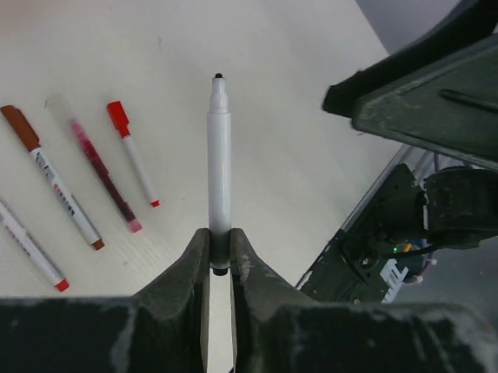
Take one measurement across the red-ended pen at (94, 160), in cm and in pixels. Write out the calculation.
Actual size ≈ 14.2 cm
Edges: (52, 97), (140, 228)
Apparent size = sqrt((140 - 52)^2 + (228 - 97)^2) = 158 px
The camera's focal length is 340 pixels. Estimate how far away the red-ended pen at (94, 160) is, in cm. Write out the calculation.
Depth = focal length * actual size / apparent size = 340 * 14.2 / 158 = 30.6 cm
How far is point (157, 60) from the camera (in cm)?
35.8
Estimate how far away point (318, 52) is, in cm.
48.3
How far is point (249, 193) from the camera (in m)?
0.383
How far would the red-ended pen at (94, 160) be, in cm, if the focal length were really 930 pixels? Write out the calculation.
Depth = focal length * actual size / apparent size = 930 * 14.2 / 158 = 83.6 cm
